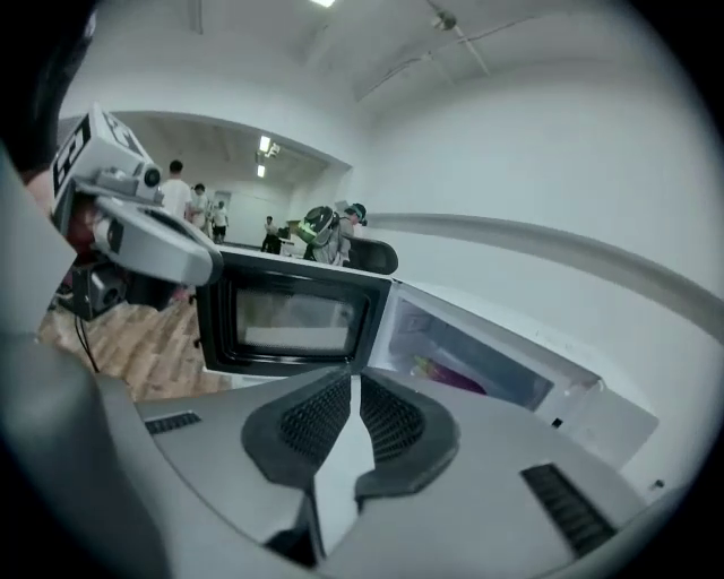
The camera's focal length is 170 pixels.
**Pixel (399,134) from pixel (251,381), distance?
1. 493 centimetres
2. 263 centimetres**
2

**Which is farther away in this picture, pixel (423,236) or pixel (350,146)?
1. pixel (350,146)
2. pixel (423,236)**
1

**From the camera, how far is pixel (450,156)?
1. 119 centimetres
2. 58 centimetres
3. 28 centimetres
4. 14 centimetres**
1

**Which has the larger depth value, pixel (458,242) or pixel (399,134)?
1. pixel (458,242)
2. pixel (399,134)**
2

**what's the real distance pixel (458,242) to pixel (350,146)
1. 208 centimetres
2. 498 centimetres
3. 322 centimetres**
1

**Tell me the distance from the viewpoint to pixel (251,381).
1. 30 centimetres
2. 120 centimetres
3. 242 centimetres
4. 60 centimetres**
1

**At what distance from the camera does pixel (456,346) appear?
1. 47 centimetres
2. 23 centimetres**
1

**From pixel (450,156), how far is pixel (456,346)?
1. 300 centimetres
2. 158 centimetres**
2

